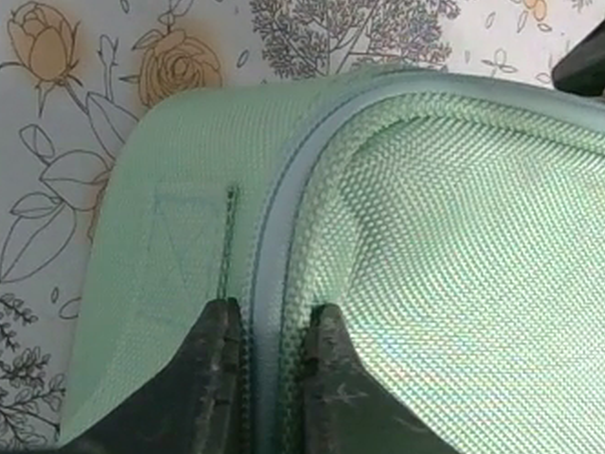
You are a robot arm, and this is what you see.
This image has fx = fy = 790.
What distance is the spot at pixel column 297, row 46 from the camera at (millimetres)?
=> 242 mm
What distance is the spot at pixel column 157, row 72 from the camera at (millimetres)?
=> 212 mm
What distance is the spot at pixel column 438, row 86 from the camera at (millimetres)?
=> 157 mm
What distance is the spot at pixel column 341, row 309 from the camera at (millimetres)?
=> 136 mm
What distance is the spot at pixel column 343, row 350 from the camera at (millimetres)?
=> 116 mm
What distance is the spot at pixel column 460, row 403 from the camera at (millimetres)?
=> 164 mm
